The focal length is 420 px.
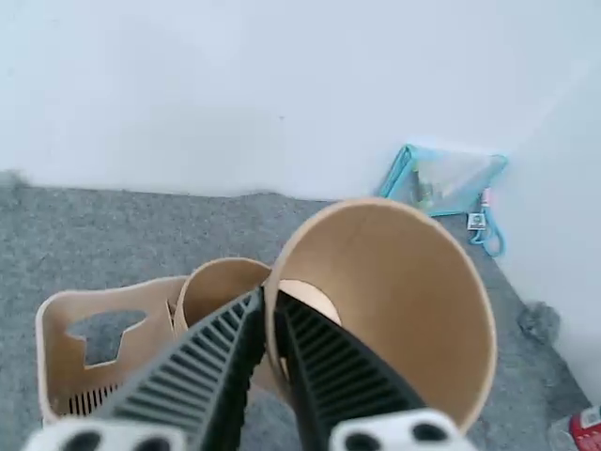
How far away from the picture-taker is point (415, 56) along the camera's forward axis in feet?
1.55

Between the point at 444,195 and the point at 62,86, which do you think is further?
the point at 444,195

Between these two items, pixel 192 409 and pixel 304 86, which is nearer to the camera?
pixel 192 409

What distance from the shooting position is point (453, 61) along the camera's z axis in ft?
1.63

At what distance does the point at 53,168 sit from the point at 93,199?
4.7cm

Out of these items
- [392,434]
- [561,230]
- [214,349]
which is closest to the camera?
[392,434]

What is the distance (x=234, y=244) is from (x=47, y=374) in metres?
0.28

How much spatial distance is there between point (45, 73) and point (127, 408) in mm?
374

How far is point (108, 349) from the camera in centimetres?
36.6

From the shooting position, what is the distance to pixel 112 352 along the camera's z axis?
0.37m

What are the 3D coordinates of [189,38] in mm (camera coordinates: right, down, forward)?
(-99, -166, 375)

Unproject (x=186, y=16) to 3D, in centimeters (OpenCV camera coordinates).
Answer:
(-9.7, -17.8, 35.9)

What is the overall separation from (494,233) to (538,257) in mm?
85

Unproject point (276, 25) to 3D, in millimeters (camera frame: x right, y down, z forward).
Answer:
(-23, -184, 390)

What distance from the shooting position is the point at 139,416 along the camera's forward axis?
7.7cm

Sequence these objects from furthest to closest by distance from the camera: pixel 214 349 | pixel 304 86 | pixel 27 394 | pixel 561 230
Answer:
pixel 561 230, pixel 304 86, pixel 27 394, pixel 214 349

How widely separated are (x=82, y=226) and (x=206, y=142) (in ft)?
0.50

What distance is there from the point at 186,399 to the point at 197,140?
413 mm

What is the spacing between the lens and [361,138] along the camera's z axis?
21.27 inches

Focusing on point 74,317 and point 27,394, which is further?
point 27,394

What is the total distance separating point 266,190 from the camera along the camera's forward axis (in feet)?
1.83

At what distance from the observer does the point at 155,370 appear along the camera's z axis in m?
0.09

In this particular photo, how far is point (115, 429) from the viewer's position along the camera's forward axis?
0.07 meters
